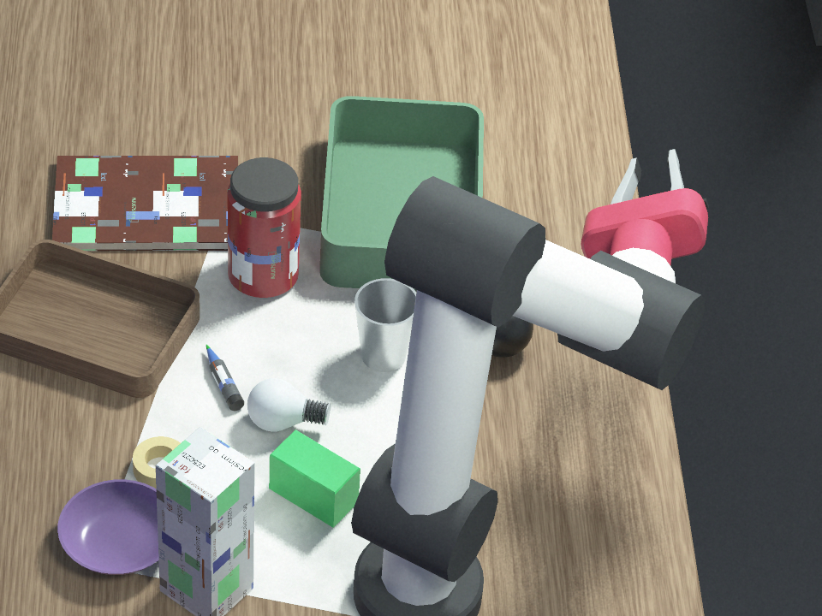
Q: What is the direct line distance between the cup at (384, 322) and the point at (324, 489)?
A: About 27 centimetres.
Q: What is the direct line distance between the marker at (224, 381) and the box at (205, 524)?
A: About 34 centimetres.
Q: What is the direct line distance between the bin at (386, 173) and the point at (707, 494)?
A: About 113 centimetres.
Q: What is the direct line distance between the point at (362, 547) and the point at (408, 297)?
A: About 30 centimetres.
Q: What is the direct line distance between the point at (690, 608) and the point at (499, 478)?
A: About 25 centimetres.
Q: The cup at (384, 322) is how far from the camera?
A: 270 centimetres from the camera.
